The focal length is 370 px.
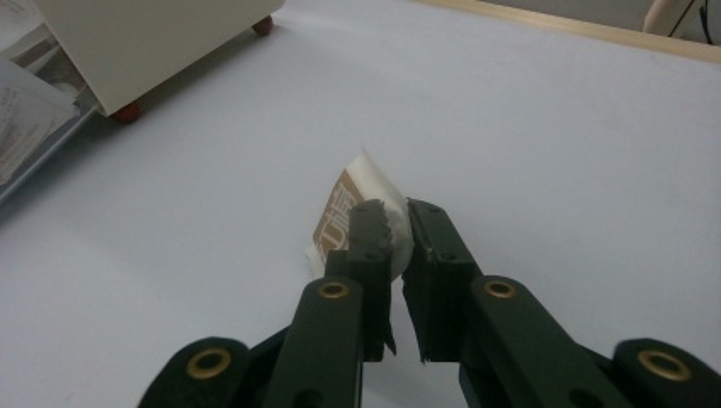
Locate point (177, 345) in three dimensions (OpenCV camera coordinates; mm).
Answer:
(-69, 54, 140)

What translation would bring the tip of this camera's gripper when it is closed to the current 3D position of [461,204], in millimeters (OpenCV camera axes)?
(41, -8, 67)

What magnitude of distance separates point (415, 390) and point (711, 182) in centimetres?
18.6

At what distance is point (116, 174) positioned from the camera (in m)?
0.20

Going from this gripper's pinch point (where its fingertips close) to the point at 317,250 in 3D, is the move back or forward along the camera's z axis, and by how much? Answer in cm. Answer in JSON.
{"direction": "forward", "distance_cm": 4.4}

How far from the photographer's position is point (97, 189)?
190 mm

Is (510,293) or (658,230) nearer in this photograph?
(510,293)

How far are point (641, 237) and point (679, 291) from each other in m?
0.03

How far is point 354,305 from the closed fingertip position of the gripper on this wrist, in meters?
0.05

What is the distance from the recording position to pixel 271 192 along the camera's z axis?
18.6 cm

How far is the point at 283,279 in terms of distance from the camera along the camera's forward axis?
15.7 cm

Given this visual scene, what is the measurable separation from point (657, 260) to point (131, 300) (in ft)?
0.74

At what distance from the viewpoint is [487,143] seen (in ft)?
0.68

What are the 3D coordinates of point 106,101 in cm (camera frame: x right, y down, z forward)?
(-13.5, -5.6, 19.6)

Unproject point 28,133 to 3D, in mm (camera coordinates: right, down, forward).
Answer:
(-155, -34, 172)

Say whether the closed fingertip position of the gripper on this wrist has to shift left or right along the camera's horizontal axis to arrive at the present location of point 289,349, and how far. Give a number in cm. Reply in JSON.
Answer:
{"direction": "left", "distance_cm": 2.0}

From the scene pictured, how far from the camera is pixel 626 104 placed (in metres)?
0.23

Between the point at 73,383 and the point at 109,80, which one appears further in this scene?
the point at 109,80

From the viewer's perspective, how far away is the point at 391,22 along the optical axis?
0.29 meters

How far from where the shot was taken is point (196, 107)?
0.23m

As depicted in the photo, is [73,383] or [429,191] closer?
[73,383]

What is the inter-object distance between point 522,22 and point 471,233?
21.4 centimetres

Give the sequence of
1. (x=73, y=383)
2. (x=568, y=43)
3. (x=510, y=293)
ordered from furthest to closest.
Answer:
(x=568, y=43) > (x=73, y=383) > (x=510, y=293)

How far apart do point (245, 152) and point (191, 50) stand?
8.1cm

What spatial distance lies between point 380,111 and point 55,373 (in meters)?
0.19

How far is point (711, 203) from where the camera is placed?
17.8 centimetres

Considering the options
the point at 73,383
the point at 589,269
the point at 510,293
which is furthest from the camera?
the point at 589,269
